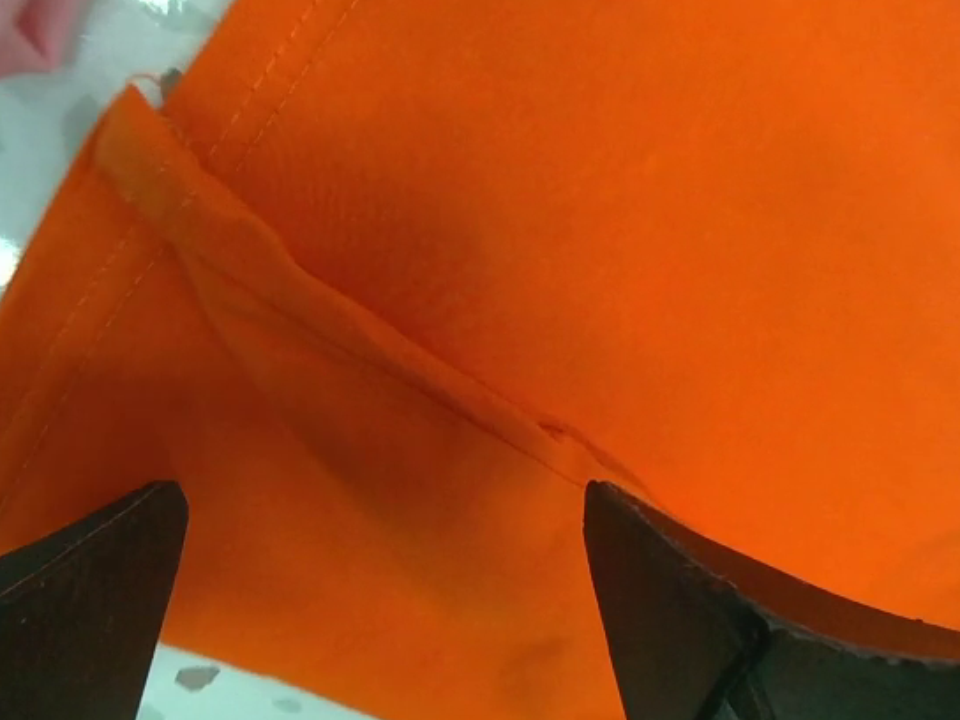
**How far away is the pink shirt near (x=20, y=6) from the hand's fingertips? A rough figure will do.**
Approx. 11 centimeters

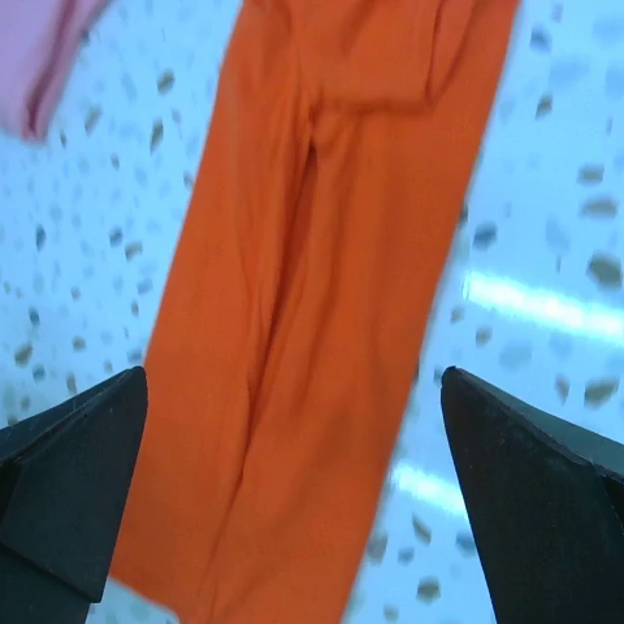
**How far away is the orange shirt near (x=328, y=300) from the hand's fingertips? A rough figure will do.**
Approx. 21 centimeters

